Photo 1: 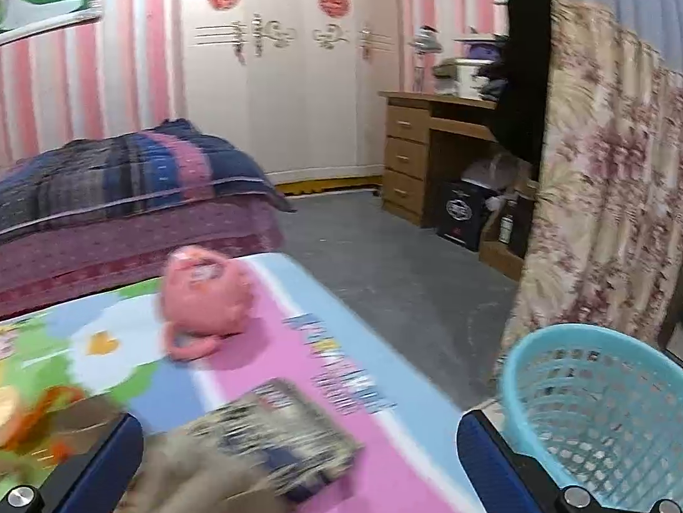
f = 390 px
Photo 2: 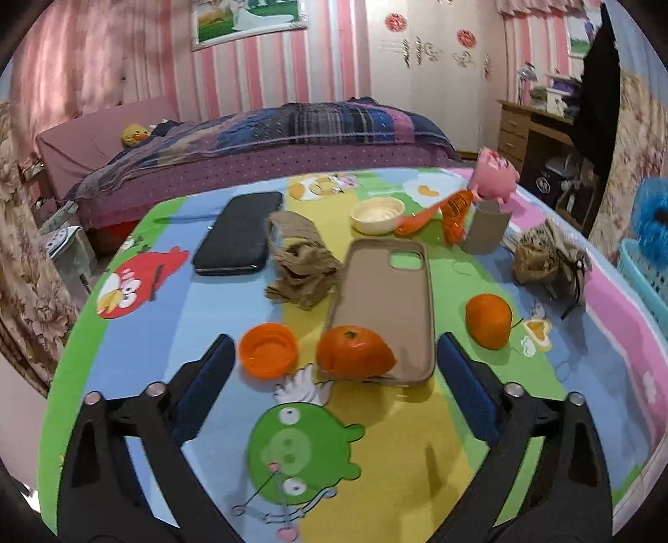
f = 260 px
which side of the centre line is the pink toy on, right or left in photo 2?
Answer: Right.
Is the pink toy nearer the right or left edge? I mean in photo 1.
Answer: Left.
